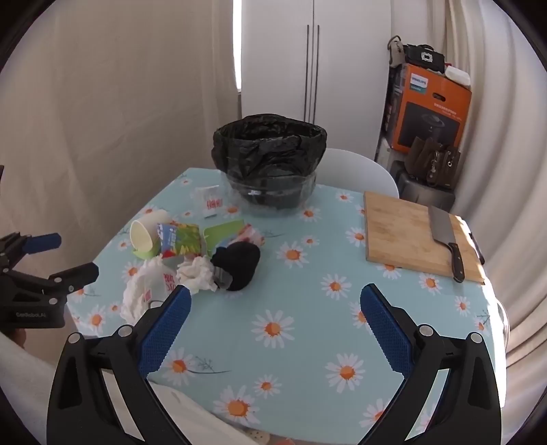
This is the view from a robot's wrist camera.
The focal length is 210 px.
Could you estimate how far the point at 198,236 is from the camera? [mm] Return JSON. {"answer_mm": 384}
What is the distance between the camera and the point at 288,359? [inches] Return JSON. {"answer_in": 10.1}
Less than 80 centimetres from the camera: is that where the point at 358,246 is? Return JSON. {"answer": true}
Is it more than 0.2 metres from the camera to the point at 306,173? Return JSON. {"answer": true}
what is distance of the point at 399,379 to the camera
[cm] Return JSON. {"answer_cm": 21.1}
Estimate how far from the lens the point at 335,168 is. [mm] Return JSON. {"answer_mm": 647}
